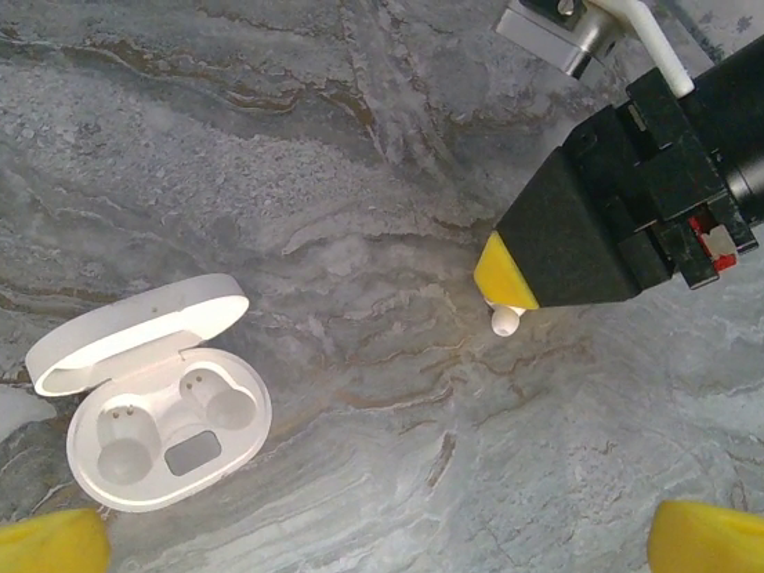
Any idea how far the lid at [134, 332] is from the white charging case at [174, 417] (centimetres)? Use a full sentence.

Measured in 3D, the distance from the lid at [134, 332] to the white charging case at [174, 417] is 3.6 cm.

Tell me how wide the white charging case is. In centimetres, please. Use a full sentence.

The width across the white charging case works out to 5.3 cm.

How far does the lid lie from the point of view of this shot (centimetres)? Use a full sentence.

From the viewpoint of this photo, the lid is 13.3 cm away.

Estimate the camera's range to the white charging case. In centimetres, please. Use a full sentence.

The image puts the white charging case at a depth of 15.9 cm.

